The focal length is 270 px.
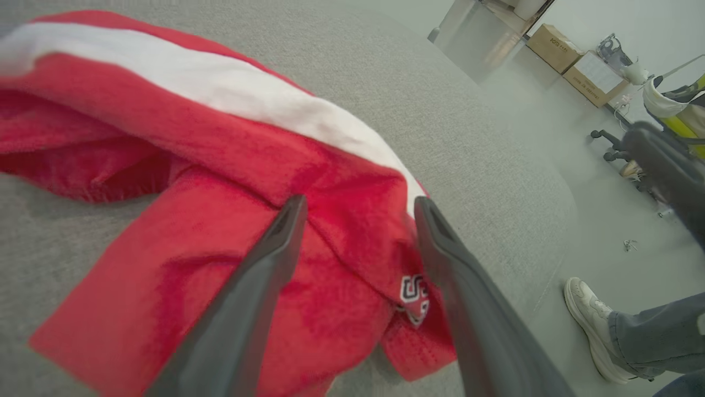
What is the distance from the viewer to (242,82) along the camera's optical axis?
0.096m

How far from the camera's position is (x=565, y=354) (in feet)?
2.230

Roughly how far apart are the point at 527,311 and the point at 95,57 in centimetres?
31.3

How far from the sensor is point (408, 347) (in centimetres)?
12.3

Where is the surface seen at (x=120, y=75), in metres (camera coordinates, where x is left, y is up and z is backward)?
(0.073, 0.036, -0.082)

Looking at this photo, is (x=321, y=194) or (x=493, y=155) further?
(x=493, y=155)

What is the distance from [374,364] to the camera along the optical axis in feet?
0.446

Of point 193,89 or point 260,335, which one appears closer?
point 260,335

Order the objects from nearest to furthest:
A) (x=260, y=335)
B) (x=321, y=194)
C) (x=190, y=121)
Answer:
(x=260, y=335) → (x=190, y=121) → (x=321, y=194)

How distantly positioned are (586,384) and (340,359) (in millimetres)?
950

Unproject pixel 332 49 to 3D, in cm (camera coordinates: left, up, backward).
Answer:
(2.0, 15.3, -29.1)

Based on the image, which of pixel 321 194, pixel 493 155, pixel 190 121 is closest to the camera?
pixel 190 121

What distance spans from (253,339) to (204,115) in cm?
7.1

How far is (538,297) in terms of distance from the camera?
0.801 feet

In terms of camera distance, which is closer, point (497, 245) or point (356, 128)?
point (356, 128)

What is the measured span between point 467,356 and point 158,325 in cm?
8.6

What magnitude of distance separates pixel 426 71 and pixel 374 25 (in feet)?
0.402

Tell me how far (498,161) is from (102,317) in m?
0.369

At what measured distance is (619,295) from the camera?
0.931 metres

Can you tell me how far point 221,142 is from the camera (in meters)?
0.092

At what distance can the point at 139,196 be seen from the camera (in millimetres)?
120

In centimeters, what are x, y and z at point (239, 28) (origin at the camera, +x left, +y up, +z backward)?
(9.9, 14.3, -23.4)

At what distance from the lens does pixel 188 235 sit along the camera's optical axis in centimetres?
8.7
